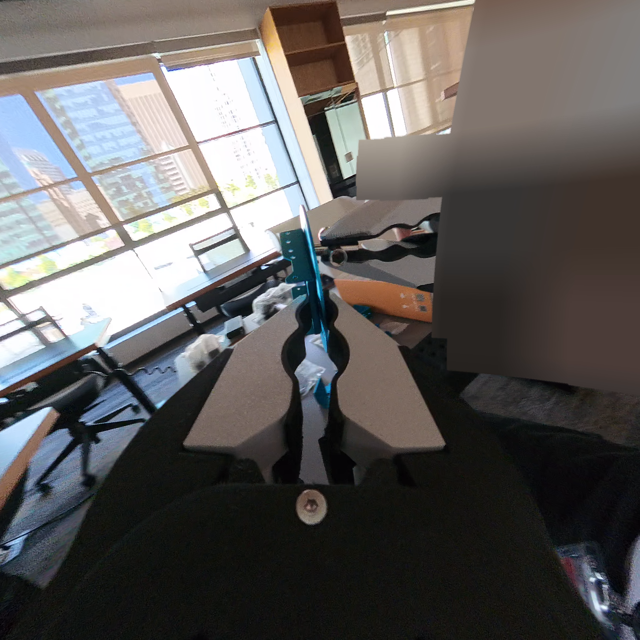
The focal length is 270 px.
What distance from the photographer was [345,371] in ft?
0.280

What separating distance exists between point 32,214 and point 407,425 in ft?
13.320

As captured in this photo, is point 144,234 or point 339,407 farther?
point 144,234

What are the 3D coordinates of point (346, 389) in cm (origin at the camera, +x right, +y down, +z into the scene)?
(0.8, 2.0, 7.9)

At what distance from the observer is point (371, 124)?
4492 millimetres

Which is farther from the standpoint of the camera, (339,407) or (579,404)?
(579,404)

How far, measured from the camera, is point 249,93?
3.486 meters

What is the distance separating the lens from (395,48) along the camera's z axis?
13.784 ft

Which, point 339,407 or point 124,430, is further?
point 124,430

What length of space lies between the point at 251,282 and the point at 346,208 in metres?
0.923

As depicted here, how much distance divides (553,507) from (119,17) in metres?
4.329

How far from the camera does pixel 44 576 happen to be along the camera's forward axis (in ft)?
3.863

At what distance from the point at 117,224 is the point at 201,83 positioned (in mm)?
1945

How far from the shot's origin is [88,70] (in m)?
2.634

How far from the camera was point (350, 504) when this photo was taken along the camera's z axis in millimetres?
50

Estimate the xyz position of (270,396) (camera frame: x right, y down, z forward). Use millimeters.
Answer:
(-14, 22, 77)

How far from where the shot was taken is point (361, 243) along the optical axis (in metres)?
0.198

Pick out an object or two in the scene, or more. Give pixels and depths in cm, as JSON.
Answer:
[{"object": "blue perforated bracket", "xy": [292, 254], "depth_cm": 11.9}]
